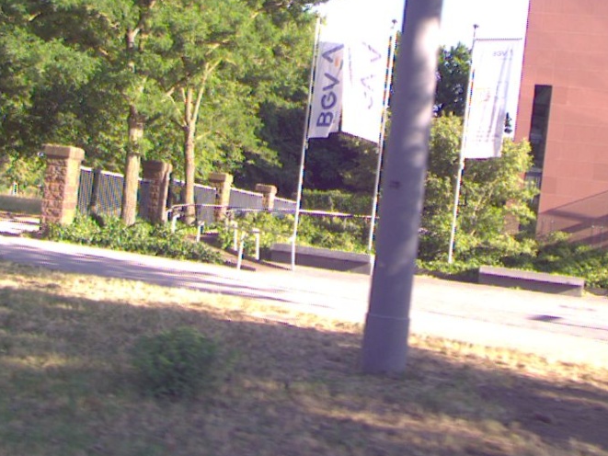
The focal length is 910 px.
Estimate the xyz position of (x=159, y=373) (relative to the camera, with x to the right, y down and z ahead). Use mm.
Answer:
(-1035, 1007, 6537)

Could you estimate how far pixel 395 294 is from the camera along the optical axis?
320 inches

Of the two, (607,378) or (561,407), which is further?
(607,378)

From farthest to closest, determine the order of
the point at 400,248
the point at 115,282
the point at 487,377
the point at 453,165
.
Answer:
the point at 453,165, the point at 115,282, the point at 487,377, the point at 400,248

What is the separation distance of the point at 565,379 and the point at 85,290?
6.86 metres

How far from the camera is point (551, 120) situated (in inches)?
1528

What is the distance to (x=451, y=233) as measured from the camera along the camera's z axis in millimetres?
24055

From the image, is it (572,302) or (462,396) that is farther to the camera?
(572,302)

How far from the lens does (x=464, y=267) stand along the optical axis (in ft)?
76.0

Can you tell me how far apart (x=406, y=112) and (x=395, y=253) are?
1.22 m

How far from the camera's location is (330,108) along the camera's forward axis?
24.8 meters

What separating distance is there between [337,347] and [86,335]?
2624 millimetres

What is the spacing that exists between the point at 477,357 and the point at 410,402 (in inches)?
115

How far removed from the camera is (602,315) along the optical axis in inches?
676

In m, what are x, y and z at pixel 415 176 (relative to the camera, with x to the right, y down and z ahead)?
(1.00, -0.45, 8.12)

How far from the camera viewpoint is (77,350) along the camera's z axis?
8139mm

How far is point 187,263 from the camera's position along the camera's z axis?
19.7 m

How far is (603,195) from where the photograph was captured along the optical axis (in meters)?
38.1

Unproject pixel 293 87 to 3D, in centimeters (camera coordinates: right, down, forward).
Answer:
(-54, -728, 4920)

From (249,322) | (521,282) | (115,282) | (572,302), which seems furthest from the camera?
(521,282)

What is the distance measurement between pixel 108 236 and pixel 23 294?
428 inches

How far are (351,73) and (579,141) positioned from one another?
17525mm

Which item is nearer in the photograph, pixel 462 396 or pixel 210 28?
pixel 462 396
